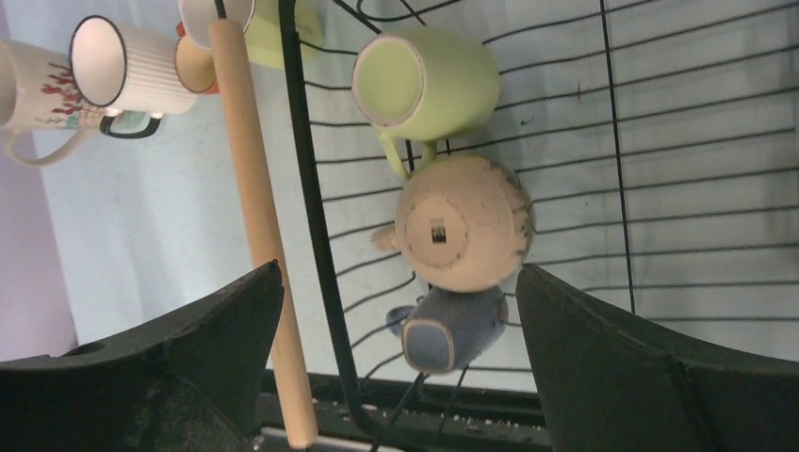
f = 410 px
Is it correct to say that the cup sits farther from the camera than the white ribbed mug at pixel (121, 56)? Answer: No
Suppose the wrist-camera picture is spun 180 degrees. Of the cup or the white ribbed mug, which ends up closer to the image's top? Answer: The cup
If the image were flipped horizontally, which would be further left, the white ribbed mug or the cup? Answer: The cup
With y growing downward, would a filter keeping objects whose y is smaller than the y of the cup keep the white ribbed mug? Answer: Yes
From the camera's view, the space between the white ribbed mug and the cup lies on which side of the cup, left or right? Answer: Left
